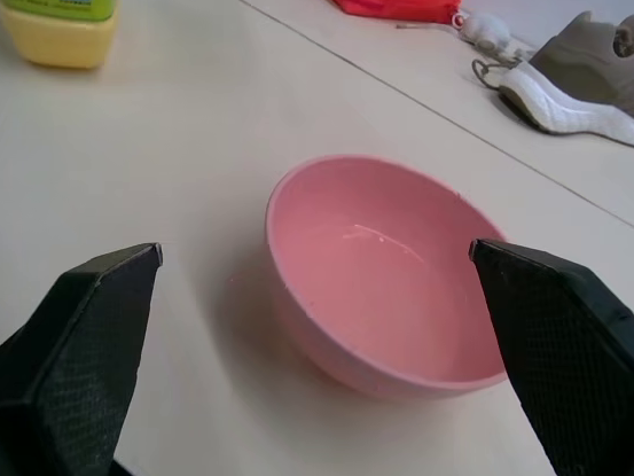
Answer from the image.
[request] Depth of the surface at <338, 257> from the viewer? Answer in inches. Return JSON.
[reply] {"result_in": 9.1}
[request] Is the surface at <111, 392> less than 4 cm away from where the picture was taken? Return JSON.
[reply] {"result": false}
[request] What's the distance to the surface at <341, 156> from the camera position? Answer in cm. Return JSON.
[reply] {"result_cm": 22.3}
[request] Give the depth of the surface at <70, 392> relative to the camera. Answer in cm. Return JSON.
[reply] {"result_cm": 6.1}
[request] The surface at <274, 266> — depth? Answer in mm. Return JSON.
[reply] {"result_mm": 167}
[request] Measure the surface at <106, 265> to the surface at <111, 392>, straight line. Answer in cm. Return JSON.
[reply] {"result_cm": 2.2}
